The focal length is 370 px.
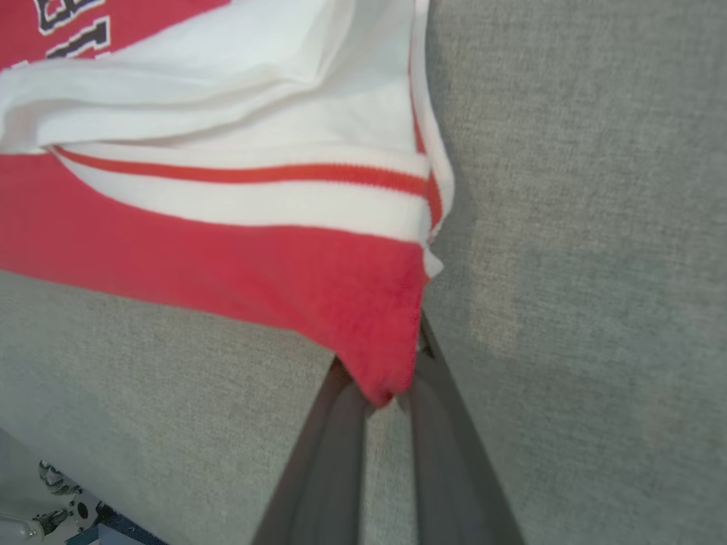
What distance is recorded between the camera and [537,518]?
116 mm

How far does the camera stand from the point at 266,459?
0.495ft

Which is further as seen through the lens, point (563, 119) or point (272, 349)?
point (272, 349)

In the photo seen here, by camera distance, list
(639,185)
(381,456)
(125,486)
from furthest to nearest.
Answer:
(125,486) → (381,456) → (639,185)

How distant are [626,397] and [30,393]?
0.283 metres

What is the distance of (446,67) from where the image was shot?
116mm

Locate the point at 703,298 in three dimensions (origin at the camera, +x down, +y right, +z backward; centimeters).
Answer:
(0.7, 9.2, -9.7)

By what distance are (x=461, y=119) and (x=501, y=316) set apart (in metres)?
0.062

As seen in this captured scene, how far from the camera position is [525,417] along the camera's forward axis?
11.4cm

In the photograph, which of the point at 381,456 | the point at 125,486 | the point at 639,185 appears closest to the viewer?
the point at 639,185

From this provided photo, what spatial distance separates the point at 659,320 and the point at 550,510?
6.8 cm

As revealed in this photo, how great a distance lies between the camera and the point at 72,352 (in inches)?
7.43

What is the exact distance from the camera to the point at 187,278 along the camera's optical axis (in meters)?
0.147

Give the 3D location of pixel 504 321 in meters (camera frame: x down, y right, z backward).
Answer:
(0.015, 0.043, -0.114)

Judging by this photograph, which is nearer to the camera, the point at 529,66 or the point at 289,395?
the point at 529,66

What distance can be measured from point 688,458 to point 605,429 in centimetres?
2.3

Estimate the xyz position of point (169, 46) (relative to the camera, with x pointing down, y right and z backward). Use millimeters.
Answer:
(-86, -74, -140)

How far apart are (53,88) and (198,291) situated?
109 mm

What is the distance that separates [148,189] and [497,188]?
5.16 inches

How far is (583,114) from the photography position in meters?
0.104

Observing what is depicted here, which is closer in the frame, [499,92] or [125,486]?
[499,92]

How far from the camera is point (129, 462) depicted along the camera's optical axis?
17.8 centimetres

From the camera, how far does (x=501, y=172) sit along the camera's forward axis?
11.2 centimetres
